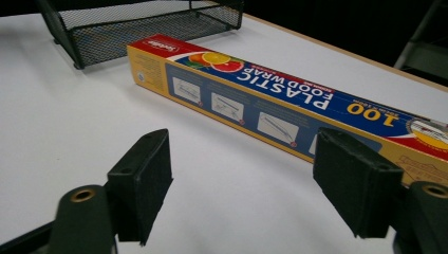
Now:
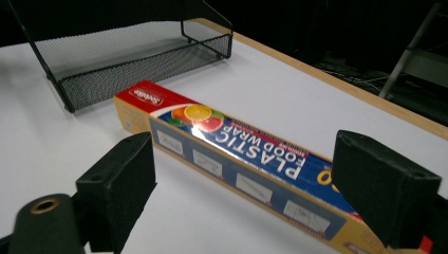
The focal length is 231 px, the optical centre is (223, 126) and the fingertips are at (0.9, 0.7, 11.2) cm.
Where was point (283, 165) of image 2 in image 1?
[310, 99]
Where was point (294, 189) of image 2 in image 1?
[324, 119]
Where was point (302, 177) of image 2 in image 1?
[331, 108]
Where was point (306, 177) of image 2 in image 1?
[336, 108]
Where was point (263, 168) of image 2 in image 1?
[290, 101]
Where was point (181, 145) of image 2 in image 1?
[198, 91]
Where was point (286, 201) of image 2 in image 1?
[314, 137]
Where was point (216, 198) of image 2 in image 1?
[236, 143]
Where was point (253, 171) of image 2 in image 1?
[279, 104]
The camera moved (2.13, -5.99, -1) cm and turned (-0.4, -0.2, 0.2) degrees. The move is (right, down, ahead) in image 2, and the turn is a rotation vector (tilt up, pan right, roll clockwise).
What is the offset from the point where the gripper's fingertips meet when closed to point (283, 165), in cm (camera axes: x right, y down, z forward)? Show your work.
Same point in image 1: (310, 99)
Lens distortion: small
With the camera's turn undone = (310, 99) rotated by (0.4, 0.2, -0.2) degrees = (311, 97)
Shift in y = 97 - 165 = -68 px
Pixels from centre = 97 - 126 = -29 px
Depth = (focal length * move down - pixels from centre * move ahead) / shift = (231 * (-5.99) - (-29) * (-1)) / (-68) = (-1383.69 - 29) / (-68) = -1412.69 / (-68) = 20.8 cm
Right of the camera = (x - centre x) * depth / focal length = (283 - 223) * 20.8 / 231 = 5.4 cm
Down from the camera = (y - centre y) * depth / focal length = (165 - 126) * 20.8 / 231 = 3.5 cm
Offset = (right, down, depth) - fingertips = (5.4, 3.5, 20.8) - (0.9, 0.7, 11.2) = (4.5, 2.8, 9.6) cm
Is that point where the fingertips would close? no
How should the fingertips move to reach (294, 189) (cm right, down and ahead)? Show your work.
Same point in image 1: (324, 119)
Lens distortion: small
With the camera's turn undone = (324, 119) rotated by (0.4, 0.2, -0.2) degrees = (325, 117)
Shift in y = 117 - 189 = -72 px
Pixels from centre = 117 - 126 = -9 px
Depth = (focal length * move down - pixels from centre * move ahead) / shift = (231 * (-5.99) - (-9) * (-1)) / (-72) = (-1383.69 - 9) / (-72) = -1392.69 / (-72) = 19.3 cm
Right of the camera = (x - centre x) * depth / focal length = (294 - 223) * 19.3 / 231 = 5.9 cm
Down from the camera = (y - centre y) * depth / focal length = (189 - 126) * 19.3 / 231 = 5.3 cm
Offset = (right, down, depth) - fingertips = (5.9, 5.3, 19.3) - (0.9, 0.7, 11.2) = (5.0, 4.6, 8.1) cm
Is that point where the fingertips would close? no
